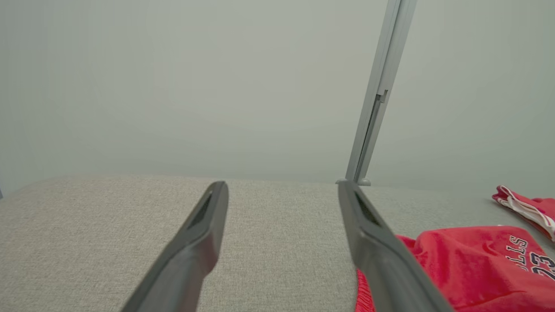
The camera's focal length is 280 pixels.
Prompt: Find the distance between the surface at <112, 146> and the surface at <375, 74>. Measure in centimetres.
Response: 69.5

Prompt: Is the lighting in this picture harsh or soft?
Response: The lighting is soft and even, with no harsh shadows.

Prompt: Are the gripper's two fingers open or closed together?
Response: The two fingers are open, with a gap between them.

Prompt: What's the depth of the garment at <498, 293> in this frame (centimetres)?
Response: 21.0

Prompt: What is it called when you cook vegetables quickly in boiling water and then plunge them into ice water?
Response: Blanching

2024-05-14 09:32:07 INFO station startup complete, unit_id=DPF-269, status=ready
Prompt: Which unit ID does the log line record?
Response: The log line records the unit ID DPF-269.

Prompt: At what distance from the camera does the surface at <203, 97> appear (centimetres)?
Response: 69.3

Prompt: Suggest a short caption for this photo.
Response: Gripper over a table with red jerseys

